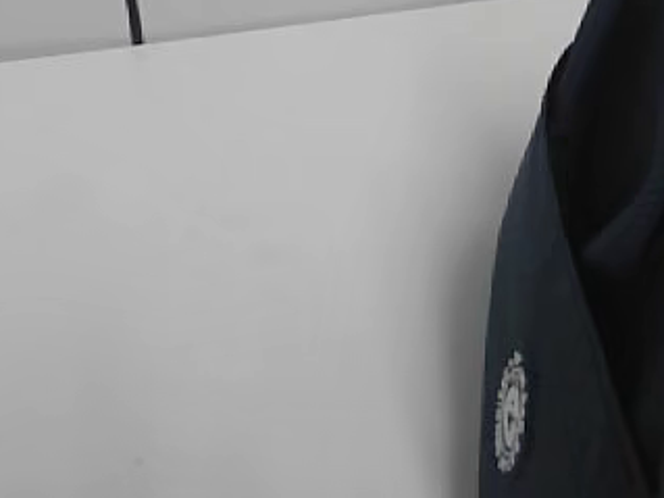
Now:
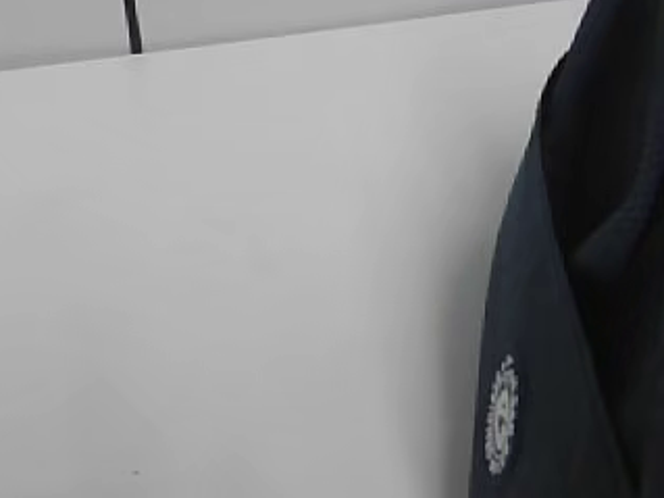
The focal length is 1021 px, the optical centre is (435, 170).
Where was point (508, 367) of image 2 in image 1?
[517, 364]
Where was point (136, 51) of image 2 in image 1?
[137, 41]
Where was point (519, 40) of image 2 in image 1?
[521, 31]
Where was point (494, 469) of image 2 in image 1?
[504, 467]
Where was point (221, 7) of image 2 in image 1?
out of view
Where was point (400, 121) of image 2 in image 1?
[403, 114]
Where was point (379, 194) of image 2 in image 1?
[383, 187]
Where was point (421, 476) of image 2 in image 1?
[428, 470]
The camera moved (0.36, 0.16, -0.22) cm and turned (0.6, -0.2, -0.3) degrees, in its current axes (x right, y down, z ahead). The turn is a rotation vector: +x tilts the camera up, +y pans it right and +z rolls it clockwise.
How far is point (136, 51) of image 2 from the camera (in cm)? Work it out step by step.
In image 1: (137, 41)
Lens distortion: small
With the camera's turn undone = (137, 41) rotated by (-0.6, 0.2, 0.3) degrees = (142, 50)
Parallax in x = 142 - 136 = 6 px, too small to triangulate
Estimated depth: about 54.5 cm
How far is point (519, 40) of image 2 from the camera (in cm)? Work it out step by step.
In image 1: (521, 31)
Lens distortion: small
With the camera's turn undone = (521, 31) rotated by (-0.6, 0.2, 0.3) degrees = (525, 42)
Parallax in x = 525 - 519 = 6 px, too small to triangulate
Estimated depth: about 58.3 cm
